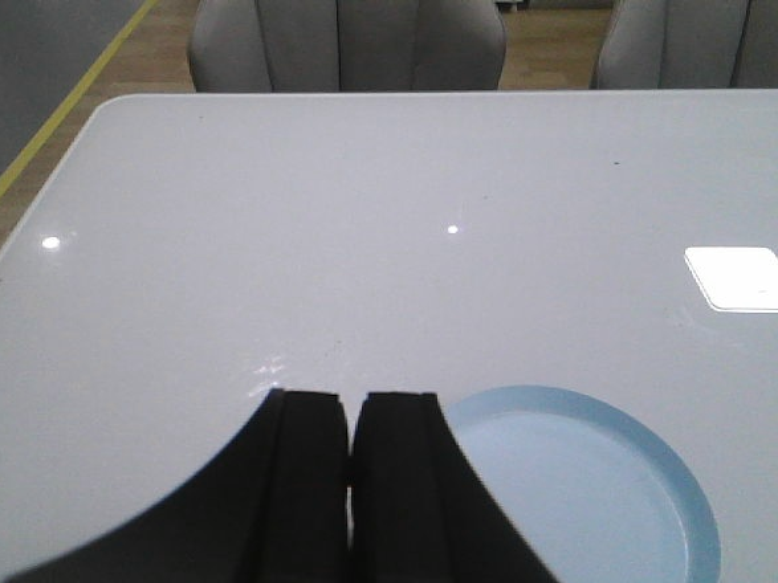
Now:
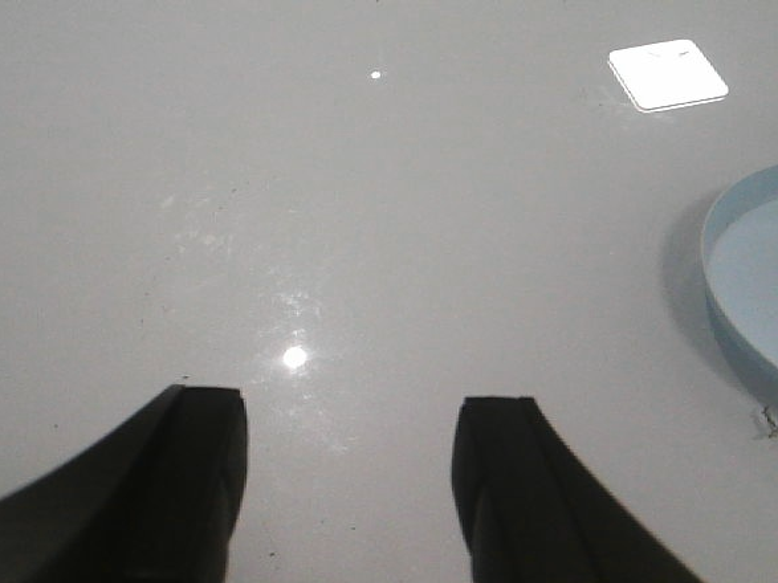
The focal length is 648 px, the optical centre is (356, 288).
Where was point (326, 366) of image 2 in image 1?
hidden
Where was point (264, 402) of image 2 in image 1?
hidden
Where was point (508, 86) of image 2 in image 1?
[595, 265]
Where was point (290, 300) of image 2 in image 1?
hidden
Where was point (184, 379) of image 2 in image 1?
hidden
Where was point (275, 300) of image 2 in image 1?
hidden
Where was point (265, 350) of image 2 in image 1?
hidden
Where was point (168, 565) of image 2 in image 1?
on the gripper
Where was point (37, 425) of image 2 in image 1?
hidden
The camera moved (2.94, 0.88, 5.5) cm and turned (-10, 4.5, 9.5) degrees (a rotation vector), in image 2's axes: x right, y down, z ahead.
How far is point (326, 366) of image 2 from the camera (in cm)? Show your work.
In image 1: hidden, so can't triangulate
Estimated depth ≈ 37.2 cm
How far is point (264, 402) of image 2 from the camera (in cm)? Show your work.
In image 1: hidden, so can't triangulate
Estimated depth ≈ 36.2 cm
